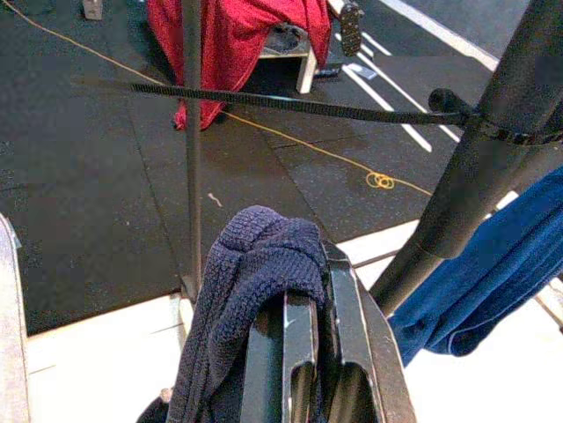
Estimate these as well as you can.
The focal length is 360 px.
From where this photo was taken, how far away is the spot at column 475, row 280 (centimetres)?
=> Close to 55.2 centimetres.
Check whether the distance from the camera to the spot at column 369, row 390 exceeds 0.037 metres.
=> yes
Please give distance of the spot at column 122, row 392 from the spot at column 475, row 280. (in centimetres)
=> Roughly 73.5 centimetres.
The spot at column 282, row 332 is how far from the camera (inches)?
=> It's about 2.7 inches away.
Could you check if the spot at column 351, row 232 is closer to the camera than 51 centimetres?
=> no
